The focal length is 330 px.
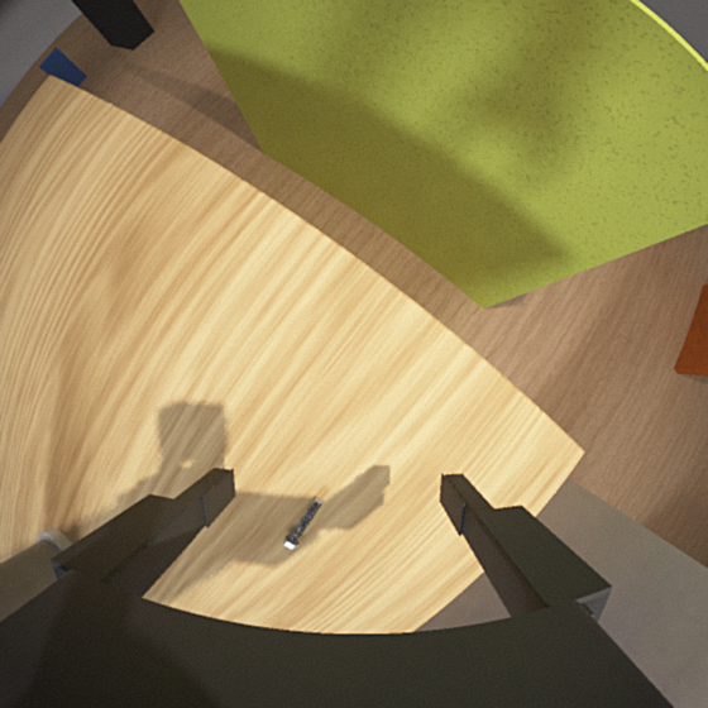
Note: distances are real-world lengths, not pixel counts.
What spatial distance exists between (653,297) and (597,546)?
49.59 inches

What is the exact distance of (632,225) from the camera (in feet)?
1.063

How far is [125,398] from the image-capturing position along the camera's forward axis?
262mm

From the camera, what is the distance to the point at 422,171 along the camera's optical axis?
614 millimetres

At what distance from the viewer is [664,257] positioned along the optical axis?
1.056m

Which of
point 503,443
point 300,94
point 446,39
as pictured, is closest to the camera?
point 503,443

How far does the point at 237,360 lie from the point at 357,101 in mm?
562

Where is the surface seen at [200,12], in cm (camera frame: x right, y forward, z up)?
(-33.6, 39.5, 74.8)

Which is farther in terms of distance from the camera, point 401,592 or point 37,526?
point 37,526

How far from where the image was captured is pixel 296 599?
0.256 m

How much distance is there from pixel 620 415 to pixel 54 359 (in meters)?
1.682

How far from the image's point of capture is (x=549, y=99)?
26.3cm

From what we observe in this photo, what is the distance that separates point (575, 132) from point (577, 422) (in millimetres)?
1146

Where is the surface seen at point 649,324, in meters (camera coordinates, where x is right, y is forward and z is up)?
(1.305, 1.066, 0.131)

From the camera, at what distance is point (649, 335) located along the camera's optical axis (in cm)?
106.6

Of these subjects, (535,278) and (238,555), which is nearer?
(238,555)

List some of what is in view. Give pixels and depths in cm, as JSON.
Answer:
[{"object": "bolt", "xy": [302, 524], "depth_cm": 24.5}]

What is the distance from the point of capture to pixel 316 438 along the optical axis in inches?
9.99
